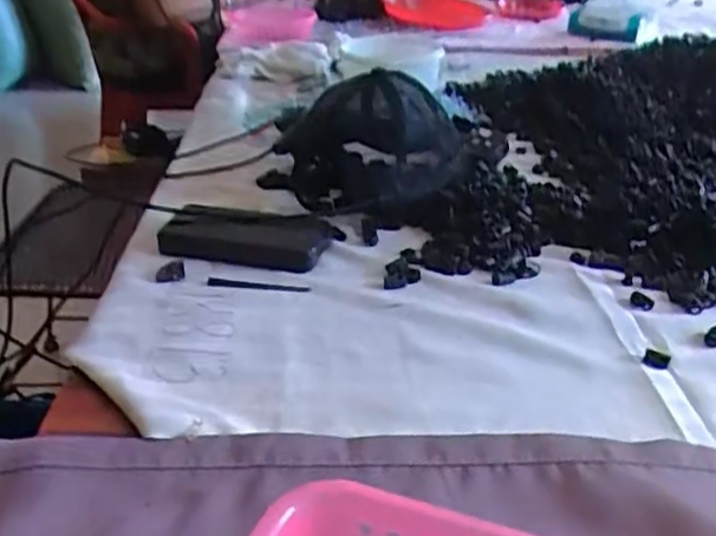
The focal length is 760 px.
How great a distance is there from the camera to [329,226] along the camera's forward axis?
77.7 centimetres

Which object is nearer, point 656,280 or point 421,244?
point 656,280

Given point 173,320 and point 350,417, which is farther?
point 173,320

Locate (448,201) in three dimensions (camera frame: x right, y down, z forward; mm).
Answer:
(94, -70, 793)

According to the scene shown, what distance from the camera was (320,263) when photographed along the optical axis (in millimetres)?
733

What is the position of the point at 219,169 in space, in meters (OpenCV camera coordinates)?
(-0.185, -0.131, 1.014)

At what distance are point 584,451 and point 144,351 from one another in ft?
1.113

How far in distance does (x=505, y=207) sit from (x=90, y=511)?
49.3cm

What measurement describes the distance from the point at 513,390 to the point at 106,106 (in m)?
1.791

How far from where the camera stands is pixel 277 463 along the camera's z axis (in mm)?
491

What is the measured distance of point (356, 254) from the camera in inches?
29.68

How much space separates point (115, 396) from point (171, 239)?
217mm

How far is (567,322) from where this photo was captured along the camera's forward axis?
2.082ft

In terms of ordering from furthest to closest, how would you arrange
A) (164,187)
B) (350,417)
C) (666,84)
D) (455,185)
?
(666,84) → (164,187) → (455,185) → (350,417)

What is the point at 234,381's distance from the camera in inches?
22.71

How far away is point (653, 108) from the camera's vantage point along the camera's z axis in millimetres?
1027

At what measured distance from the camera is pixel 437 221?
0.784 meters

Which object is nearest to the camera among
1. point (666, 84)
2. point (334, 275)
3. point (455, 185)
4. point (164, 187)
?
point (334, 275)

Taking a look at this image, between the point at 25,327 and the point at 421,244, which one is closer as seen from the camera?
the point at 421,244

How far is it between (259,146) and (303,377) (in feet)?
1.718

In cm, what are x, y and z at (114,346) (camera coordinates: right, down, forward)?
(-19.4, 6.3, 60.7)

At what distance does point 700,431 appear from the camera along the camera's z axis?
0.535m

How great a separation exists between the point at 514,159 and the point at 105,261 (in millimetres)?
524
